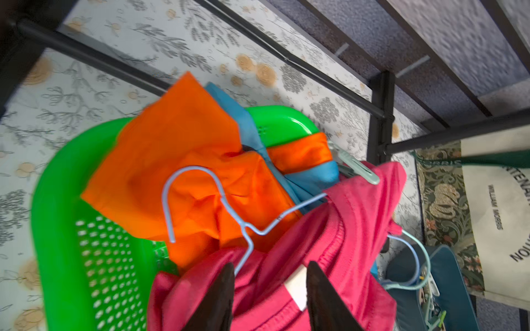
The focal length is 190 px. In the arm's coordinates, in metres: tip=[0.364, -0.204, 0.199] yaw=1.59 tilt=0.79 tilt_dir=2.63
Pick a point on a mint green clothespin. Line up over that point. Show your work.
Mint green clothespin: pixel (357, 167)
Where the gripper would land: (216, 233)
Offset right in the image ~ 0.151 m
Offset up in the image ~ 0.070 m
Image right, in the arm's axes = (cos(yaw), sin(yaw)) = (cos(1.59), sin(1.59)) = (-0.019, 1.000)
Image up, in the arm's axes = (-sin(yaw), cos(yaw)) = (-1.000, -0.019)
Move = offset right * image right + offset up * image up = 0.151 * (-0.019, 1.000) + 0.070 * (-1.000, -0.019) = (-0.073, 0.150) m
New position = tip + move = (0.364, -0.204) + (-0.073, 0.150) = (0.291, -0.054) m
Distance to move = sqrt((-0.073)**2 + 0.150**2) = 0.167 m
Lined up before the move (within 0.02 m)? 0.167 >= 0.02, so no
